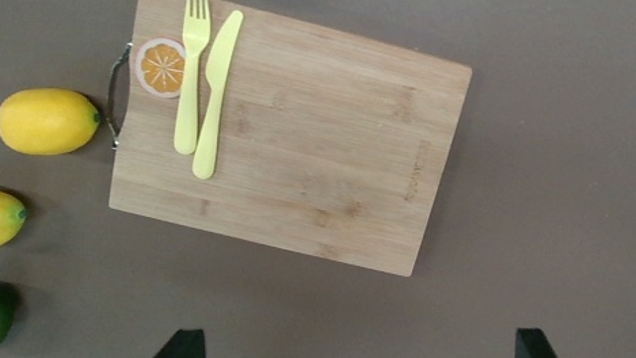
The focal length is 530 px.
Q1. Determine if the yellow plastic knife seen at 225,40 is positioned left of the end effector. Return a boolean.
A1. true

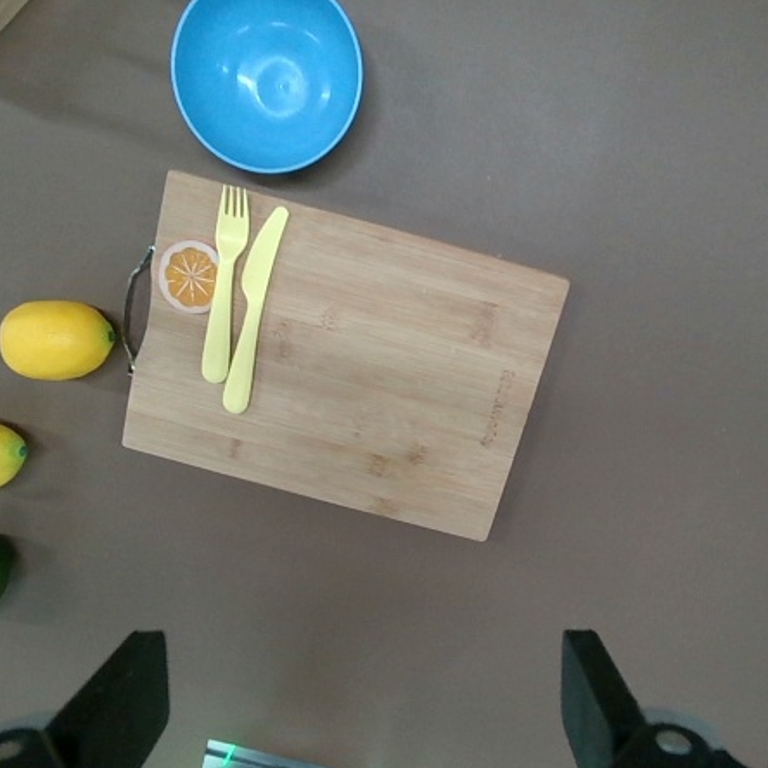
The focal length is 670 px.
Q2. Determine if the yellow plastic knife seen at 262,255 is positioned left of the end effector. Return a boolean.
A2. true

